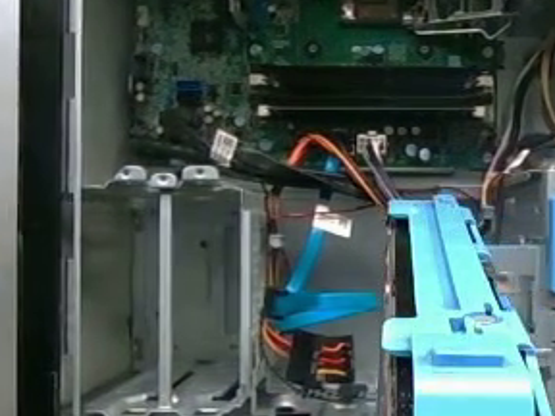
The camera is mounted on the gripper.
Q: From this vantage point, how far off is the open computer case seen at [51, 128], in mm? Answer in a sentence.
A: The depth of the open computer case seen at [51, 128] is 378 mm.
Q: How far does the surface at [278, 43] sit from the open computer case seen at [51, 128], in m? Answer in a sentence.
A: The distance from the open computer case seen at [51, 128] to the surface at [278, 43] is 0.195 m.
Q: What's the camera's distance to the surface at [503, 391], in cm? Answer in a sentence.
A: From the viewpoint of this photo, the surface at [503, 391] is 10.3 cm away.
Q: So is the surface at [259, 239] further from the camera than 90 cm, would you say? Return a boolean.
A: false
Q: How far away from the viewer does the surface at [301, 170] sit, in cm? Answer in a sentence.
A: Looking through the camera, the surface at [301, 170] is about 45.6 cm away.
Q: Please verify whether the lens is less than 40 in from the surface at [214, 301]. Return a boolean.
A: true
